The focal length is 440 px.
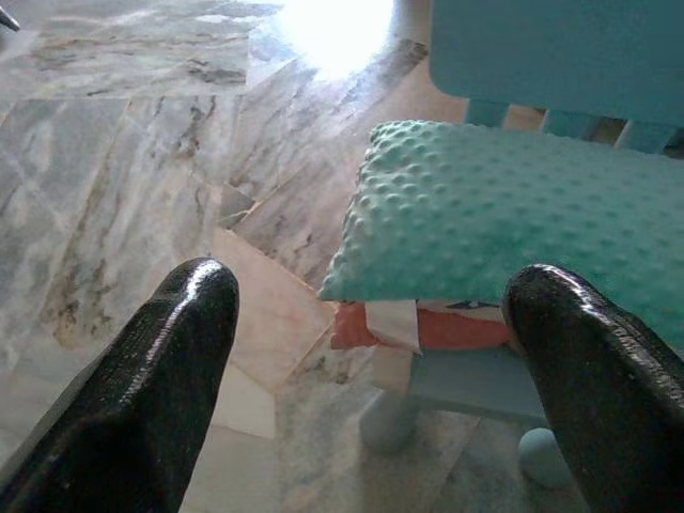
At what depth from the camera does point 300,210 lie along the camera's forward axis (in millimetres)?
1034

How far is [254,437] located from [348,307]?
0.391m

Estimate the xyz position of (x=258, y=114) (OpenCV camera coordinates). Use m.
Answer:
(-0.249, -0.394, 1.222)

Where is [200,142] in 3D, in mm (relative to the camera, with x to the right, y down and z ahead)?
(-390, -299, 1158)

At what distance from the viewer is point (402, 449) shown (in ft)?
2.434

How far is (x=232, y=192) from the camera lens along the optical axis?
1.063 m

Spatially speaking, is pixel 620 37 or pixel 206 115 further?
pixel 206 115

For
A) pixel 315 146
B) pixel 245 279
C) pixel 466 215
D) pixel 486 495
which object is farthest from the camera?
pixel 315 146

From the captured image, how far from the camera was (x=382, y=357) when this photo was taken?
0.519m

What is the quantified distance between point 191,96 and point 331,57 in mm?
448

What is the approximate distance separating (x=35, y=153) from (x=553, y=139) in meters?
1.244

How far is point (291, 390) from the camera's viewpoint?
801mm

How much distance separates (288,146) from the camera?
1.151 m

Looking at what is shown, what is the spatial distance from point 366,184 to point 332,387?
1.552 ft

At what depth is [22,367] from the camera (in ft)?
2.714

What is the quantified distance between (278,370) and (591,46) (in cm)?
68.7

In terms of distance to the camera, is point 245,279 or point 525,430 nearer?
point 525,430

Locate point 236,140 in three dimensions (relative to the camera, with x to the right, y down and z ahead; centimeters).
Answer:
(-29.4, -30.6, 116.4)

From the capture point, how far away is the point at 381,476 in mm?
724

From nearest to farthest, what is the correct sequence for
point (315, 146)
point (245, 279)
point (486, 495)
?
point (486, 495)
point (245, 279)
point (315, 146)

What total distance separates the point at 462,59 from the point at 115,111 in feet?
3.612

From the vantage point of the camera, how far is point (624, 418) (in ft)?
0.214
